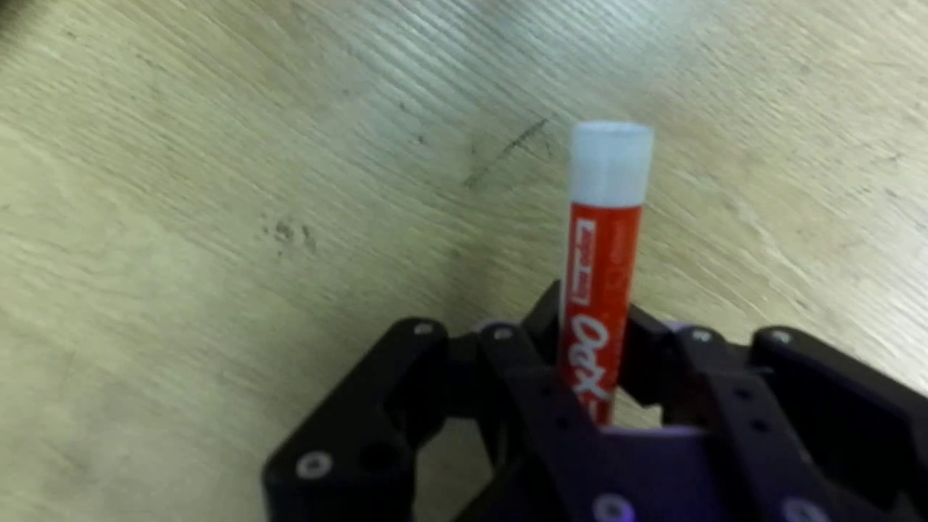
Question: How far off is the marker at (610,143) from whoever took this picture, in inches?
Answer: around 4.6in

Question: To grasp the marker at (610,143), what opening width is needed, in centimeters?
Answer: around 1.6cm

